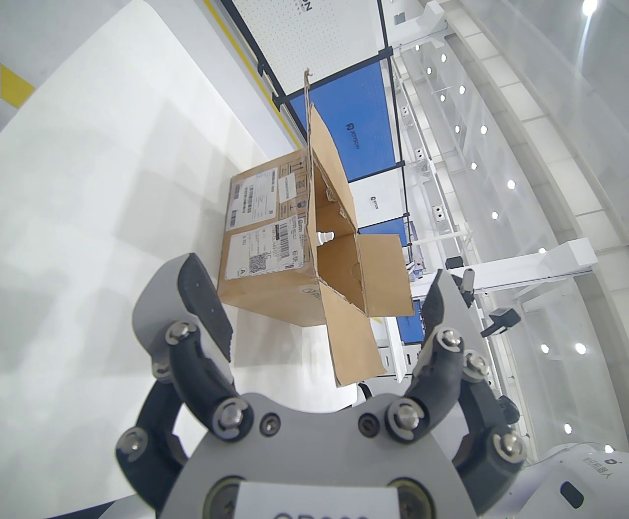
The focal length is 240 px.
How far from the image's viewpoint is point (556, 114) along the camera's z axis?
13.261ft

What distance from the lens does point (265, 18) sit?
170.9 centimetres

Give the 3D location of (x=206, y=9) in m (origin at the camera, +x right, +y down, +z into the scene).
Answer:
(-0.765, -1.678, 1.439)

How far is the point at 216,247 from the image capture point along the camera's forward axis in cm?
36.6

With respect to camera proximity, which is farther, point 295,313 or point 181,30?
point 181,30

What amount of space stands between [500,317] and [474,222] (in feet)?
21.745

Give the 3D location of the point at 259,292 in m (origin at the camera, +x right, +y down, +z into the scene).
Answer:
(-0.082, 0.044, 0.323)

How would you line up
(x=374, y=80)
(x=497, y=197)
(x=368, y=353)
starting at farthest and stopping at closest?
(x=497, y=197) → (x=374, y=80) → (x=368, y=353)

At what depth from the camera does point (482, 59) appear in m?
4.940

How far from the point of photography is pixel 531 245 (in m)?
5.033

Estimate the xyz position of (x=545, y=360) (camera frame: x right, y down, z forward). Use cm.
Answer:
(509.4, 227.6, 493.0)

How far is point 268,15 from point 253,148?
2.028 m

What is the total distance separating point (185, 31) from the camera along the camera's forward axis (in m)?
1.227

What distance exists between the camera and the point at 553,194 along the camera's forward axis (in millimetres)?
4494

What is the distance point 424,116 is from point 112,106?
8264mm

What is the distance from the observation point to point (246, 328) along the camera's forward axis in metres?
0.389

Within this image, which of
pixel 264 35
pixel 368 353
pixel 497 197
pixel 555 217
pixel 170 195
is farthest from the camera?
pixel 497 197

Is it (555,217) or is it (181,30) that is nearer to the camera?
(181,30)

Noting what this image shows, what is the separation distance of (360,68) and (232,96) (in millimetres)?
1243

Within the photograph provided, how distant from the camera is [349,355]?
0.310 meters

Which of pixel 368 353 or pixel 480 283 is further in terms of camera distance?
pixel 480 283

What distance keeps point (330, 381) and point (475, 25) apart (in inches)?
328.32

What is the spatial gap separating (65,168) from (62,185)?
0.057ft
